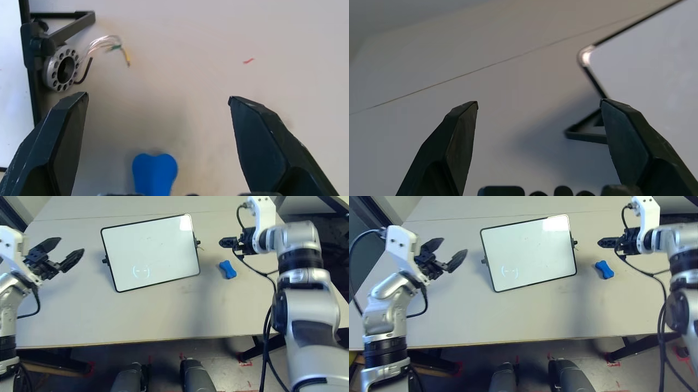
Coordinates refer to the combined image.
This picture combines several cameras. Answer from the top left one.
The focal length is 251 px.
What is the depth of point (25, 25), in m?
0.161
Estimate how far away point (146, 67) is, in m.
0.215
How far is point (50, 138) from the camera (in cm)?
8.4
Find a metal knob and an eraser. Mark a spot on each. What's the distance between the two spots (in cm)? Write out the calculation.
Metal knob: at (63, 67), depth ≈ 20.1 cm
Eraser: at (154, 177), depth ≈ 17.1 cm
Gap across the image ≈ 10.6 cm
Depth gap = 20.1 − 17.1 = 3.0 cm
Straight-line distance = √(gap across the image² + depth gap²) = √(10.6² + 3.0²) = 11.0 cm
